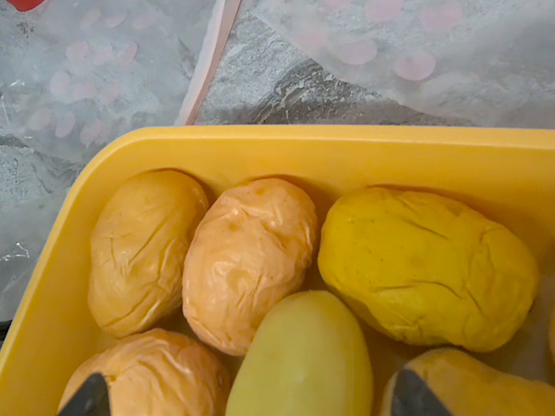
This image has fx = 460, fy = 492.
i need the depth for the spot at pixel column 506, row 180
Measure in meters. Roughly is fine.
0.19 metres
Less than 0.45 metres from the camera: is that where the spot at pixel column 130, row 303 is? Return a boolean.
true
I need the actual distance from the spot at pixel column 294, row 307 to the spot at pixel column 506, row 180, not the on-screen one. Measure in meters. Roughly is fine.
0.10 metres
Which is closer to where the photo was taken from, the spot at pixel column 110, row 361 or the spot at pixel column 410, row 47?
the spot at pixel column 110, row 361
